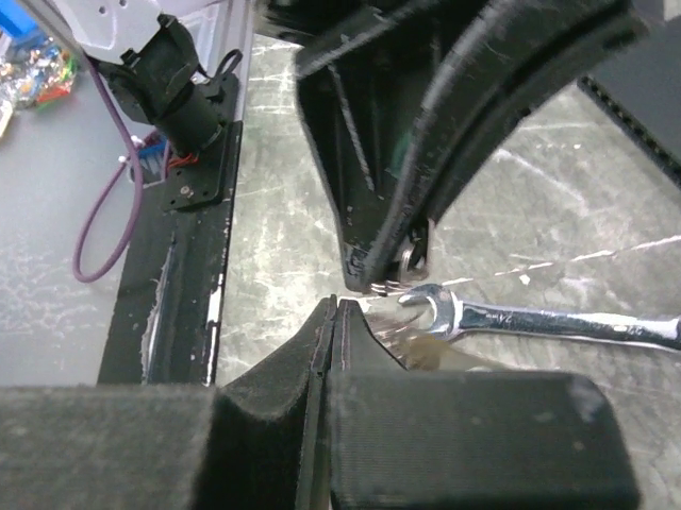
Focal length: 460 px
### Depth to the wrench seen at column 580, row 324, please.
It's 300 millimeters away.

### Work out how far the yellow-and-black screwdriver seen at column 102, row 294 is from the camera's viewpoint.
No yellow-and-black screwdriver in view, so I can't say.

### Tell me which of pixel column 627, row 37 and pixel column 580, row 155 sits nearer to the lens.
Pretty sure it's pixel column 627, row 37.

